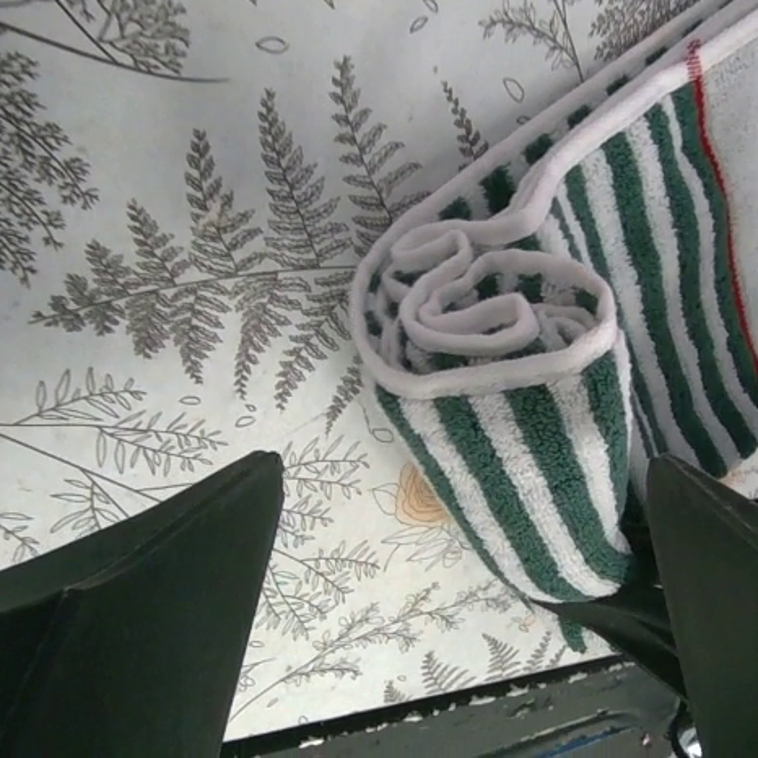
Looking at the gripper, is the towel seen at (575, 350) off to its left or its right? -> right
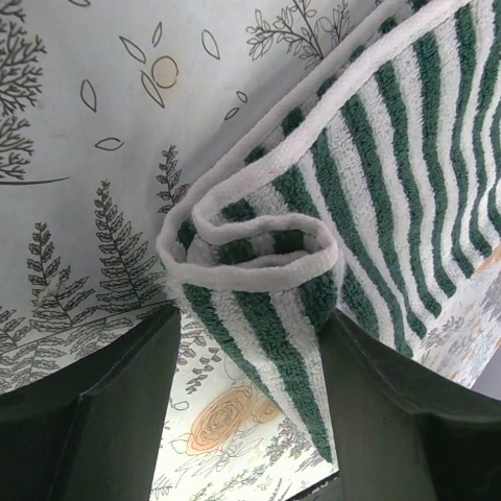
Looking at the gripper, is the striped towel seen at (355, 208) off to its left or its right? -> right
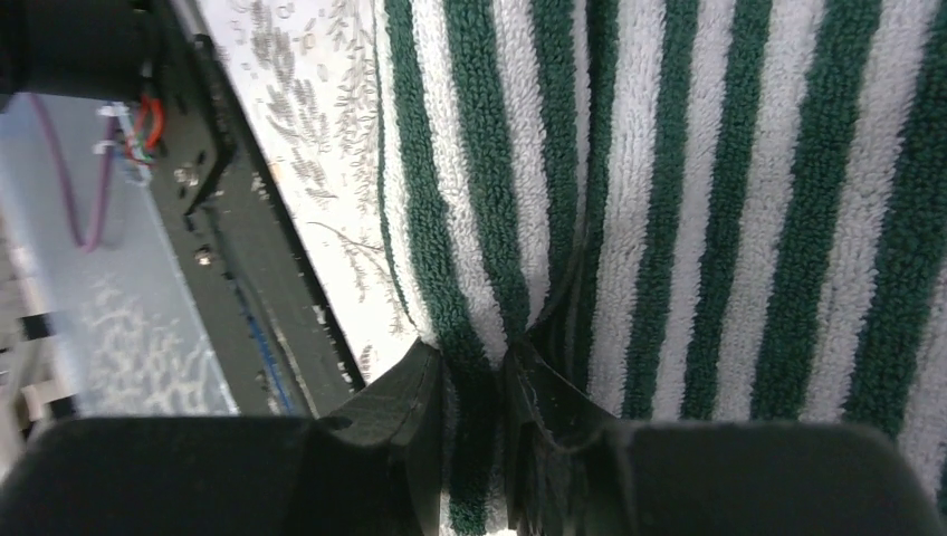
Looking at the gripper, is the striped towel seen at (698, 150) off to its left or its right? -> right
